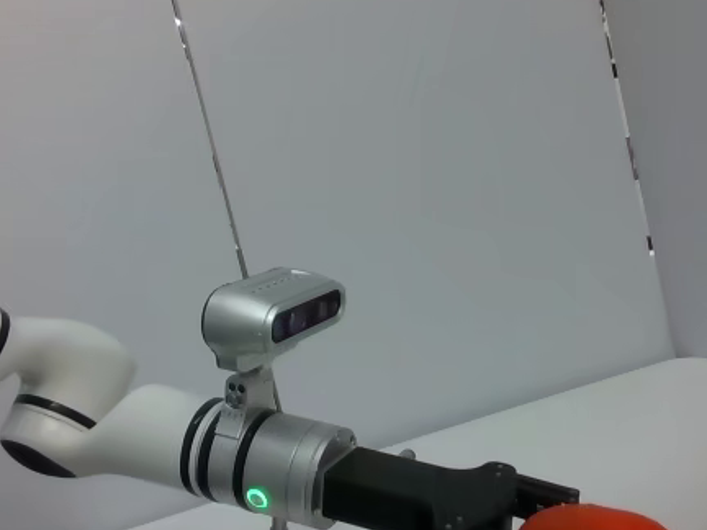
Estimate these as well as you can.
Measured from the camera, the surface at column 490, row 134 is 95 centimeters away.
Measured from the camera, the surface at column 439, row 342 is 94 centimeters away.
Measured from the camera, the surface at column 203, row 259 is 88 centimeters away.
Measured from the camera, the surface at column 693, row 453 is 70 centimeters away.
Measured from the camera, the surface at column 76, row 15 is 84 centimeters away.
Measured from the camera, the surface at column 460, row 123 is 94 centimeters away.
